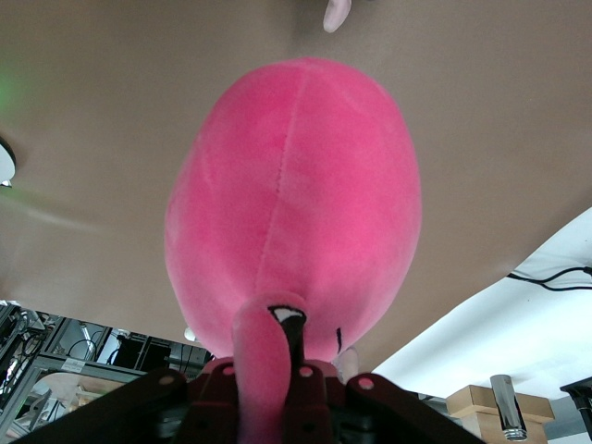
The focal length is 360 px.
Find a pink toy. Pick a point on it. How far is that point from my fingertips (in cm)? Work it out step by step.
Where the fingertips would meet: pixel (276, 361), depth: about 16.4 cm
Pink toy: pixel (294, 210), depth: about 14.8 cm
Ahead = object depth - fingertip depth = 14.8 - 16.4 = -1.6 cm
Right of the fingertips: about 0.9 cm
Down from the fingertips: about -6.9 cm
Straight-line distance = sqrt(ahead^2 + right^2 + down^2) = sqrt((-1.6)^2 + 0.9^2 + (-6.9)^2) = 7.1 cm
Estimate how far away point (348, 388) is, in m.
0.11
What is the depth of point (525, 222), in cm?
60.7
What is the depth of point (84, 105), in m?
0.52
